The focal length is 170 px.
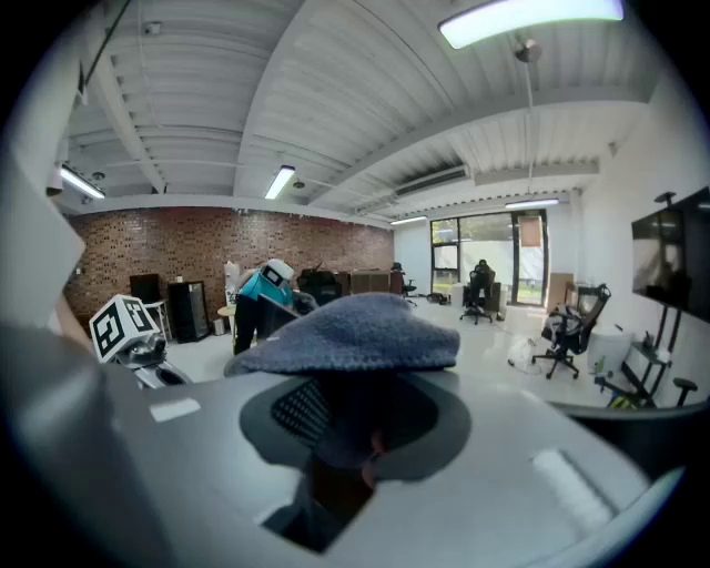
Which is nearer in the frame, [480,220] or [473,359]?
[473,359]

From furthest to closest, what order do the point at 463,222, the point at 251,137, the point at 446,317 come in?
the point at 463,222
the point at 446,317
the point at 251,137

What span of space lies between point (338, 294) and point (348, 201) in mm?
3037

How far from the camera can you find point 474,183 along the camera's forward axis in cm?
229.9

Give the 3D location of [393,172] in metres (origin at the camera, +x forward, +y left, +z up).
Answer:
(2.731, -0.650, 1.900)

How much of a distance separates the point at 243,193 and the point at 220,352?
305.9cm

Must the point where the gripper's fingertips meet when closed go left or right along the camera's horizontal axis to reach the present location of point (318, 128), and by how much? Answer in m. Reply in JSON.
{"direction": "left", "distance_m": 0.461}

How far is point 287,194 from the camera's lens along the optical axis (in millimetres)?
3483

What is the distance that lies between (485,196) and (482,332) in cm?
341.6

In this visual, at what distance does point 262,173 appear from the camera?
2.408 metres

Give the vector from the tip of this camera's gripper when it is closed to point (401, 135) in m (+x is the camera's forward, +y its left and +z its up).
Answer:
(1.666, -0.575, 1.897)

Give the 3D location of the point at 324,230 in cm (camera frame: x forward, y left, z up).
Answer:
(421.1, 85.9, 120.8)

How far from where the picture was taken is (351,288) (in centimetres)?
303.7

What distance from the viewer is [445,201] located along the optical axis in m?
4.108

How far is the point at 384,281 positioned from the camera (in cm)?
305.7

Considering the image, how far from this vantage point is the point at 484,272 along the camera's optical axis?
8.811 feet

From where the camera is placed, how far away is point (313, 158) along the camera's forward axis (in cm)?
222.0

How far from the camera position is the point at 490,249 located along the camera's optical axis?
3.938 metres

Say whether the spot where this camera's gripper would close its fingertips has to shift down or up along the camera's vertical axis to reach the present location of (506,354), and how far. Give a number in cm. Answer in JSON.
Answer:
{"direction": "down", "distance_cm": 98.9}

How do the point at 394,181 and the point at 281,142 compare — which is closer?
the point at 281,142

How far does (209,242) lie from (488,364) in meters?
4.901

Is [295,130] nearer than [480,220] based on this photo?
Yes

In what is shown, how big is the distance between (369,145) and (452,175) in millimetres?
1391

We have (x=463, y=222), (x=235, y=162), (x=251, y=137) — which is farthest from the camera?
(x=463, y=222)

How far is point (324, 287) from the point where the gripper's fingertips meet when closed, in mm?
1868

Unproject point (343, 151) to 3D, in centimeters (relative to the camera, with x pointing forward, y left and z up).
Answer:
(211.5, 20.9, 183.7)

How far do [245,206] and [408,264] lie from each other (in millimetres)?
5127
